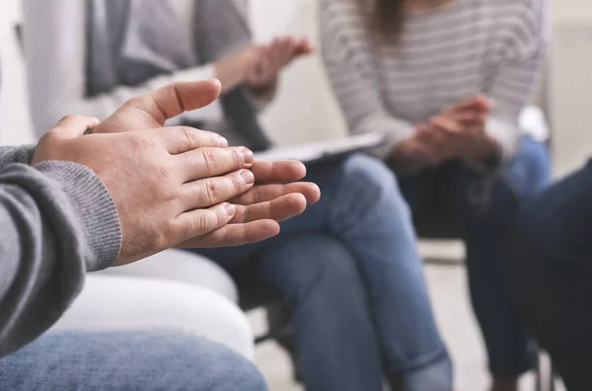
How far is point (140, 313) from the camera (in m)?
1.80
